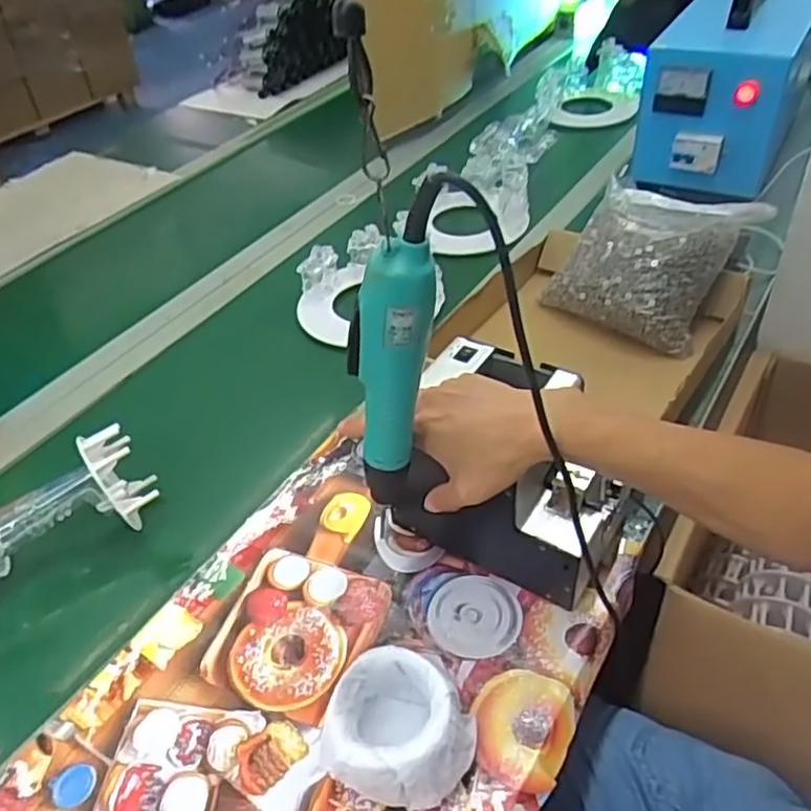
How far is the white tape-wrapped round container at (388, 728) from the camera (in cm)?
49.3
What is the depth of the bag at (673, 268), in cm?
86.9
